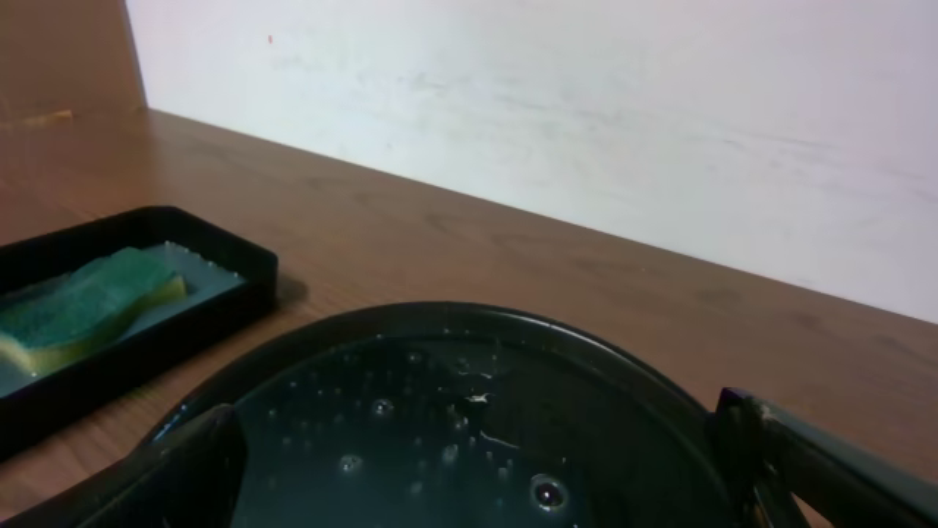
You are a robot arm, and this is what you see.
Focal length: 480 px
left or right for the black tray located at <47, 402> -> Left.
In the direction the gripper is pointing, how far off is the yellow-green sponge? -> Roughly 20.3 cm.
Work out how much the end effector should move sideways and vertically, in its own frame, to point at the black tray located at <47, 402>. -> 23.7 cm left, 11.2 cm down.
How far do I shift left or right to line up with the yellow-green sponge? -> 28.0 cm left.
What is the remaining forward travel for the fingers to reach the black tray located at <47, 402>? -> Roughly 13.6 cm.
